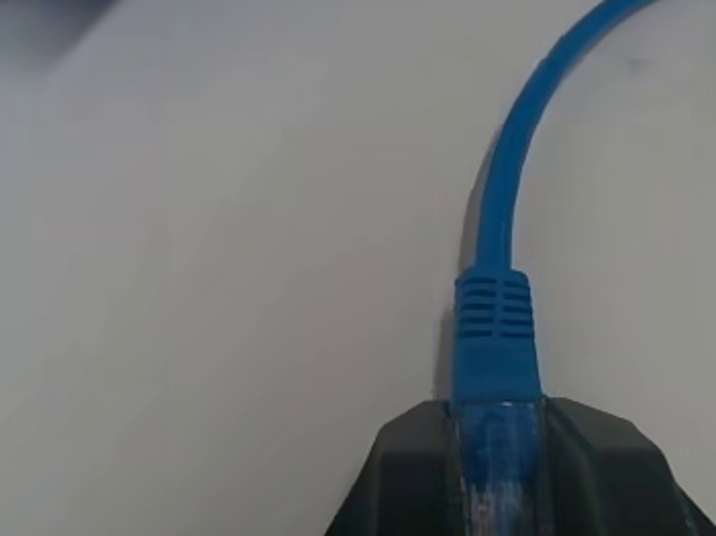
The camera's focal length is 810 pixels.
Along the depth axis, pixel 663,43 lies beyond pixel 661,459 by 85 millimetres.
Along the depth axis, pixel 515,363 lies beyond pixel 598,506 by 27 millimetres.
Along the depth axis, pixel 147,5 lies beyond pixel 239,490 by 71 millimetres.
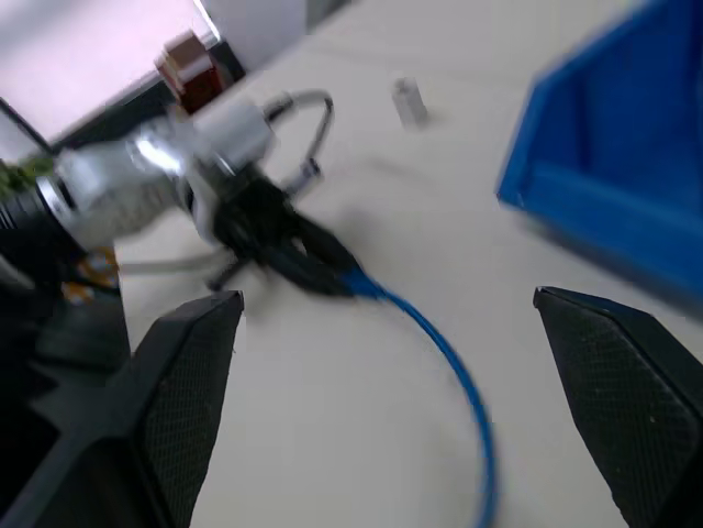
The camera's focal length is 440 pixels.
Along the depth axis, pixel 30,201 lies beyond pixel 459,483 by 108 millimetres.
